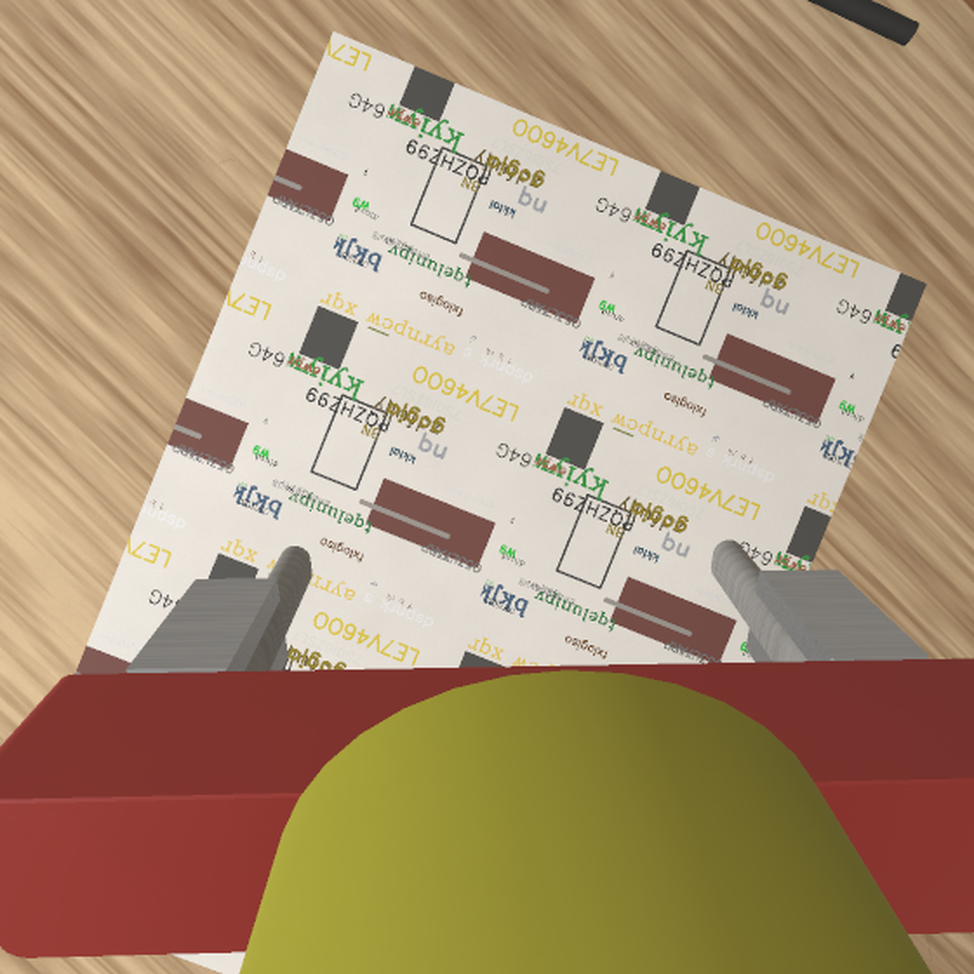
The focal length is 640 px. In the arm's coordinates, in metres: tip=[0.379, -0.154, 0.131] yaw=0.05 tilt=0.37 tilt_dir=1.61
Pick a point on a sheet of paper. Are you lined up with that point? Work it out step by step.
Sheet of paper: at (505, 397)
Spot straight below the gripper: (504, 542)
Offset right in the image ≈ 0.000 m
Offset up in the image ≈ 0.047 m
Image right, in the arm's axes = (cos(yaw), sin(yaw)) = (cos(0.05), sin(0.05)) = (0.999, 0.050)
Image up, in the arm's axes = (-sin(yaw), cos(yaw)) = (-0.050, 0.999)
Move = offset right × image right + offset up × image up = 0.000 × (0.999, 0.050) + 0.047 × (-0.050, 0.999) = (-0.002, 0.047) m
Goal = tip + move = (0.379, -0.154) + (-0.002, 0.047) = (0.377, -0.107) m
Length of the move = √((-0.002)² + 0.047²) = 0.047 m
Lined up (within 0.02 m)? 0.047 ≥ 0.02, so no
